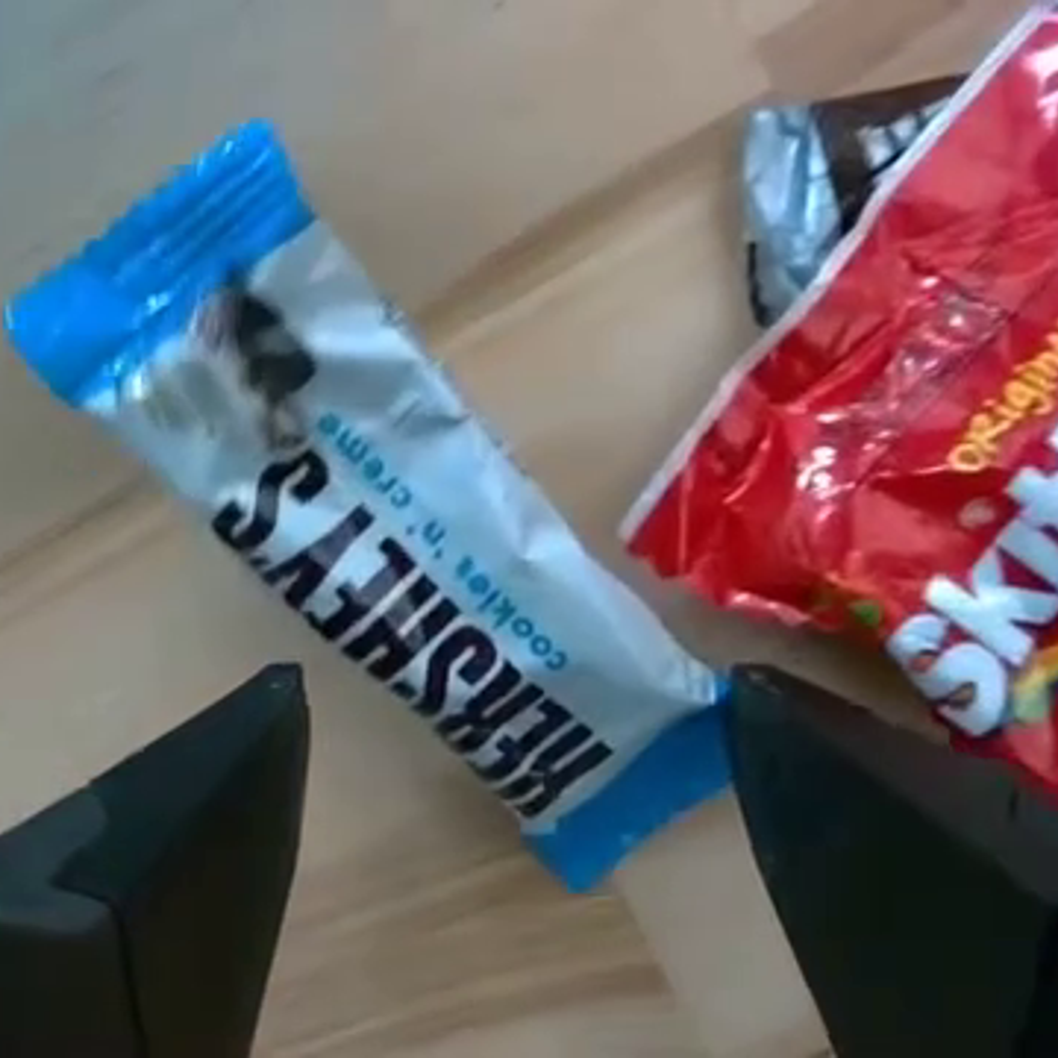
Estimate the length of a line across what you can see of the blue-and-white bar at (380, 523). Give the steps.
Real span: about 9.0 cm
Opposite edges: (124, 216), (644, 839)
Span in pixels = sqrt((644 - 124)^2 + (839 - 216)^2) = 811 px
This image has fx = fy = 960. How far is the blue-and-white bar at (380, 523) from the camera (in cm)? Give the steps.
Distance from the camera = focal length * real span / span in pixels = 960 * 9.0 / 811 = 10.7 cm
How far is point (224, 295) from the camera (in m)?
0.093
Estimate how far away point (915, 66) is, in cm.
11.6
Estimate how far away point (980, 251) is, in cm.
9.9
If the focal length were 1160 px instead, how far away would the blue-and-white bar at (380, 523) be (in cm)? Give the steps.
Distance from the camera = focal length * real span / span in pixels = 1160 * 9.0 / 811 = 12.9 cm
